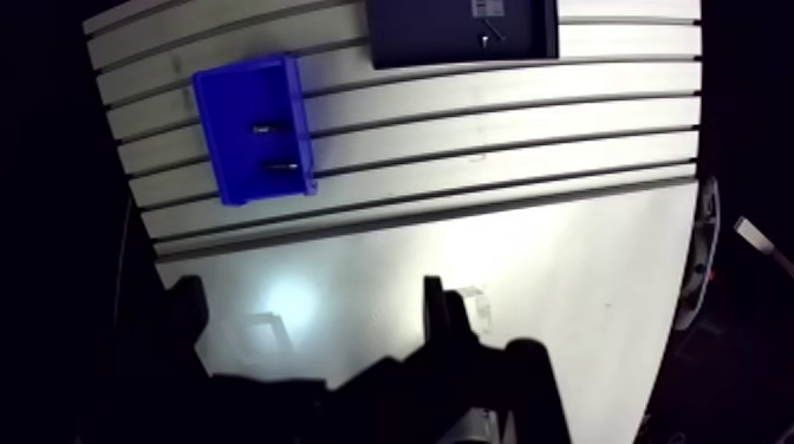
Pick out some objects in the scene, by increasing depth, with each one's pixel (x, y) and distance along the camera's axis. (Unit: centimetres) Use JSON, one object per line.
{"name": "black tray", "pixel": [402, 32], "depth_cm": 46.4}
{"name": "blue plastic bin", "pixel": [253, 118], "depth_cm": 50.8}

